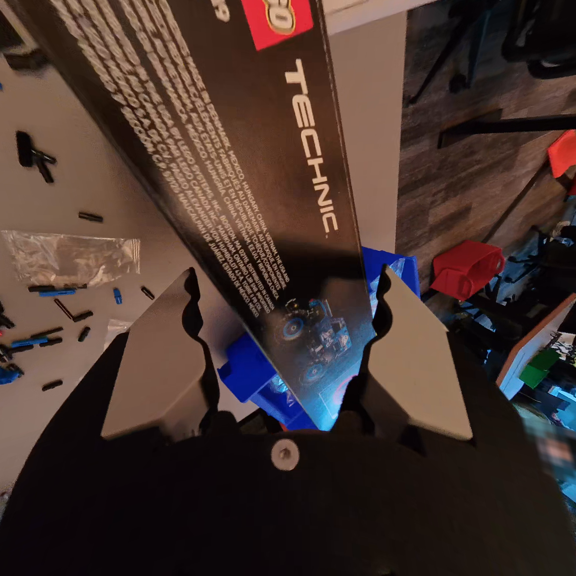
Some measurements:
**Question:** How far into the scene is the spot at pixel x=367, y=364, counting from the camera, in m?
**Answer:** 0.074 m

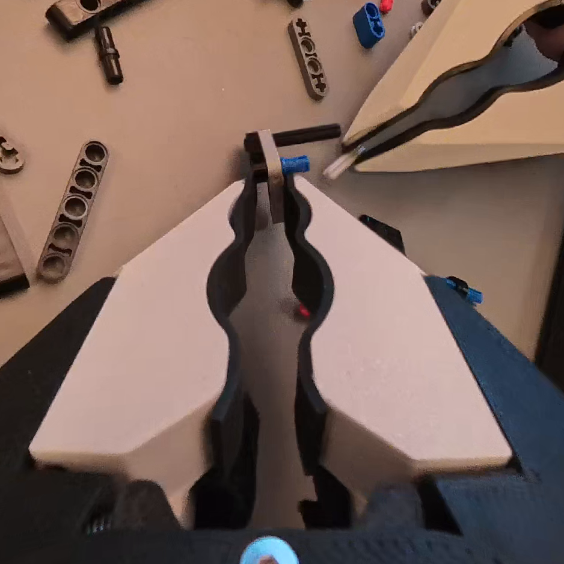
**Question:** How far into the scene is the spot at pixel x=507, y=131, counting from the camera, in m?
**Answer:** 0.141 m

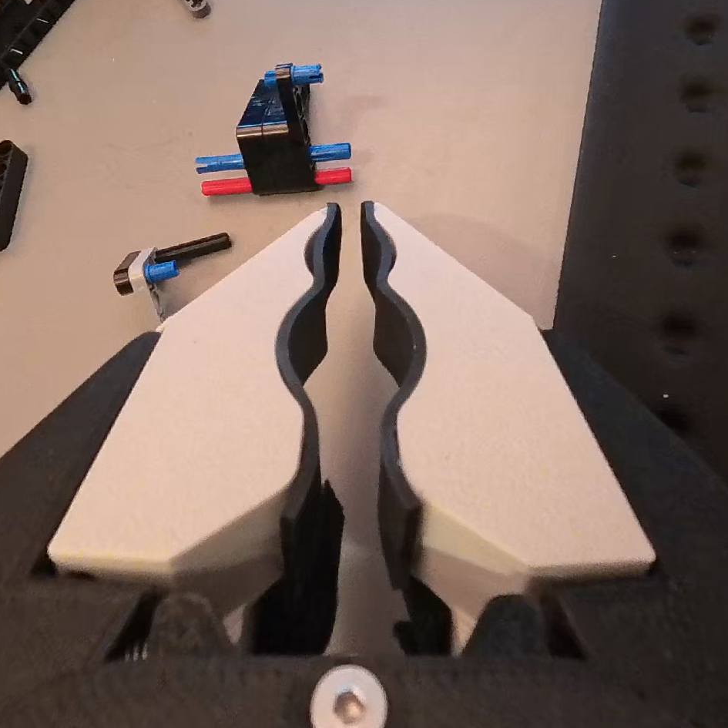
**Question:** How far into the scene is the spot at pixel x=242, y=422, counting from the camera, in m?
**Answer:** 0.081 m

